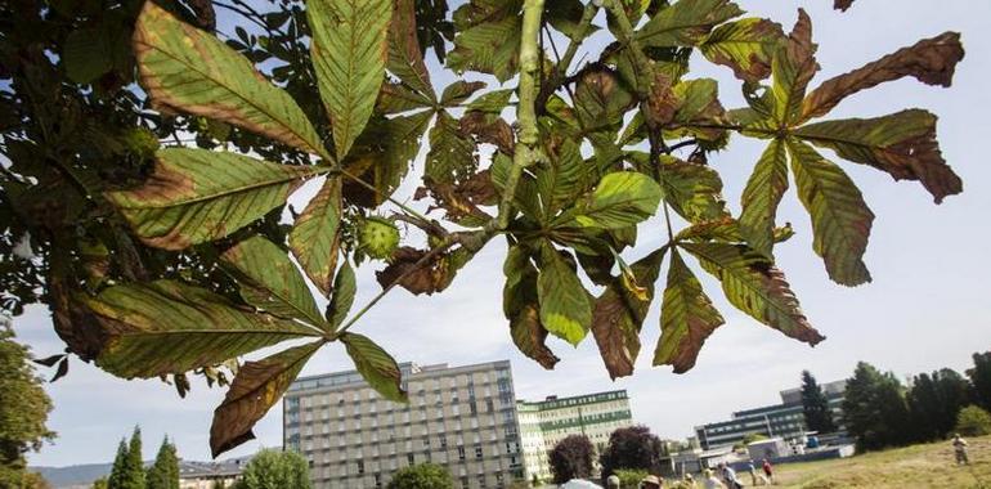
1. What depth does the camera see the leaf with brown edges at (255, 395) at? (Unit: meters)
0.50 m
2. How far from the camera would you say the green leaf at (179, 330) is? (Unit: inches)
19 in
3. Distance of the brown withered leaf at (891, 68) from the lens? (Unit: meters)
0.50 m
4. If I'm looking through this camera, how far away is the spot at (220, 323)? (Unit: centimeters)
49 cm
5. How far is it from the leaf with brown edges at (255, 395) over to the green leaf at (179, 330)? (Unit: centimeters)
7 cm
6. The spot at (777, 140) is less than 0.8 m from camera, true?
yes
